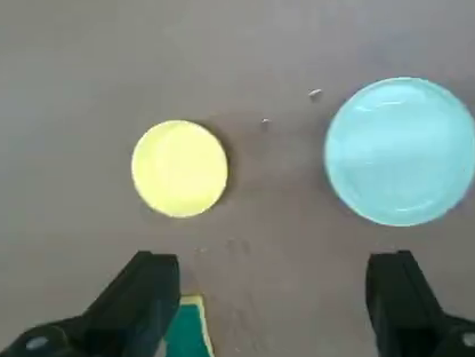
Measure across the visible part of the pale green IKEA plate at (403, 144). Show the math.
Physical size ≈ 18.2 cm
Opposite edges: (401, 78), (401, 225)
Size in the image = 225 - 78 = 147 px
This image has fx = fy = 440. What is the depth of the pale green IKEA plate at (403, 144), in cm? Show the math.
Distance from the camera = focal length * physical size / size in the image = 440 * 18.2 / 147 = 54.5 cm
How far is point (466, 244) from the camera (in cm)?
56.1
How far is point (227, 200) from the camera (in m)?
0.58
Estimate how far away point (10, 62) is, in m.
0.58
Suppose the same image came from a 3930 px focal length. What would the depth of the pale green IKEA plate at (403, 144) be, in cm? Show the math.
Distance from the camera = focal length * physical size / size in the image = 3930 * 18.2 / 147 = 486.6 cm
